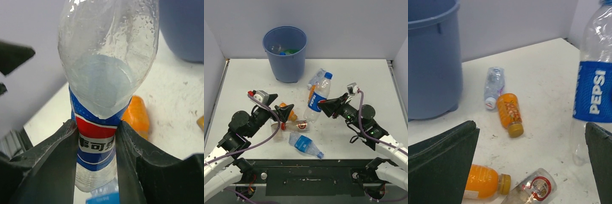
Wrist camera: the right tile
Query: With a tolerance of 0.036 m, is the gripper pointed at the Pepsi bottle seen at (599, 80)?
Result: nope
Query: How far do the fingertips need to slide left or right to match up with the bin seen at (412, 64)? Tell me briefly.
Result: Close to 0.232 m left.
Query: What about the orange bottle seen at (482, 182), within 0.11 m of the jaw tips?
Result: nope
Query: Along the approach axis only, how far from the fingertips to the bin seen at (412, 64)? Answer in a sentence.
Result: That'd be 0.193 m.
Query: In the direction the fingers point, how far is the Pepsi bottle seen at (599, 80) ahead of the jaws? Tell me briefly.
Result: 0.082 m ahead.
